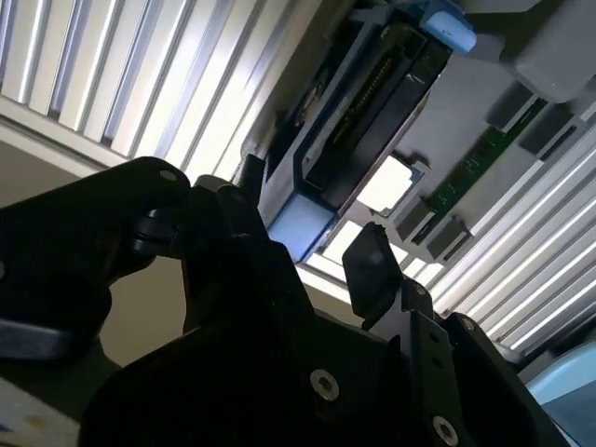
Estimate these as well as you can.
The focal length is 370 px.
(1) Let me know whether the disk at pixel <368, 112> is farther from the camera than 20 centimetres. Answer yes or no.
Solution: no
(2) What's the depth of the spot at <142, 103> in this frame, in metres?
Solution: 0.271 metres
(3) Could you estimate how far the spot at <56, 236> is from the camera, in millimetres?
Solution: 68 millimetres
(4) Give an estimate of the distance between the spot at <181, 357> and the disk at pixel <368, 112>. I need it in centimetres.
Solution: 9.9 centimetres
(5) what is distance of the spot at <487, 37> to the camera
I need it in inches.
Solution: 6.0 inches
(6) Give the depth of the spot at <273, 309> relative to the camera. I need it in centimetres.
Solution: 7.3 centimetres
